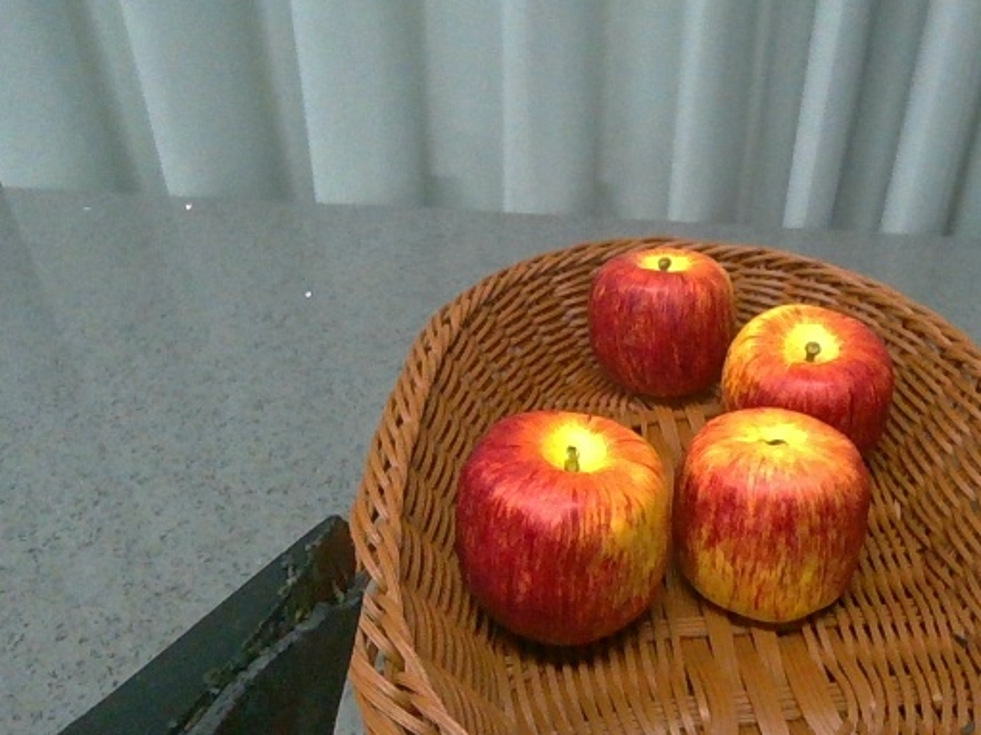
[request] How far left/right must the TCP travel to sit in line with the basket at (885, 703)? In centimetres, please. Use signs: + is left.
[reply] -8.2
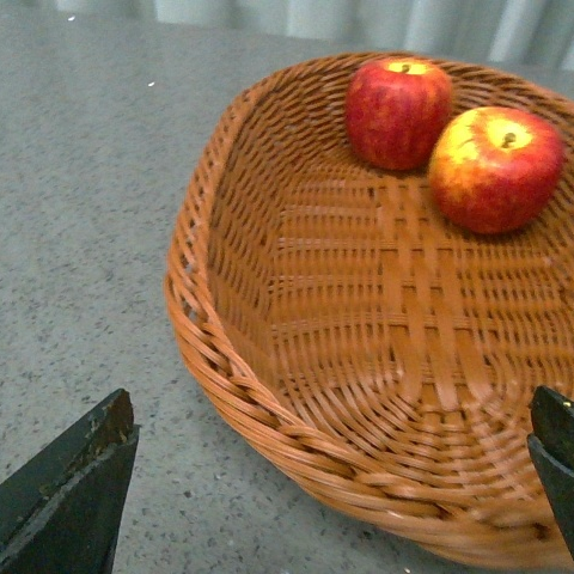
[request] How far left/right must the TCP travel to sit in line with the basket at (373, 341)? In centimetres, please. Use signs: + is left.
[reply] -3.7
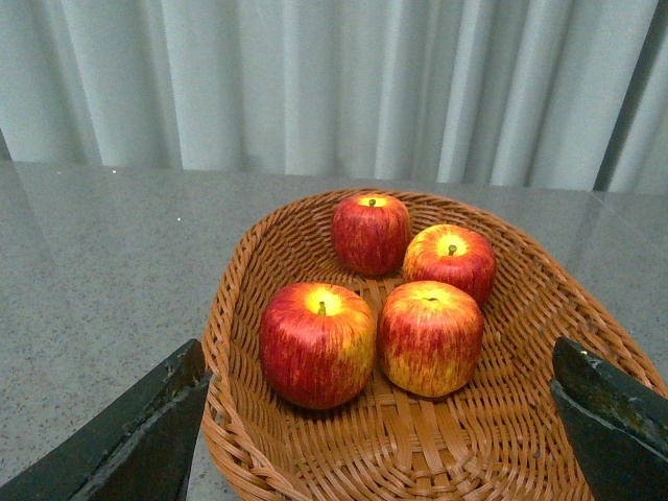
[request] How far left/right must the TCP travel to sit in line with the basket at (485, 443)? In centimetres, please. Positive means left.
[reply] -7.8
